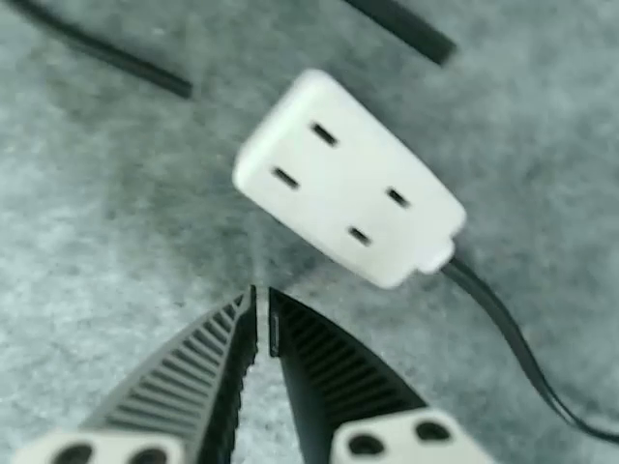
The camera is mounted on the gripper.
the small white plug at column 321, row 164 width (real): 3.0 cm.
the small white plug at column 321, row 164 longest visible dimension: 5.5 cm.
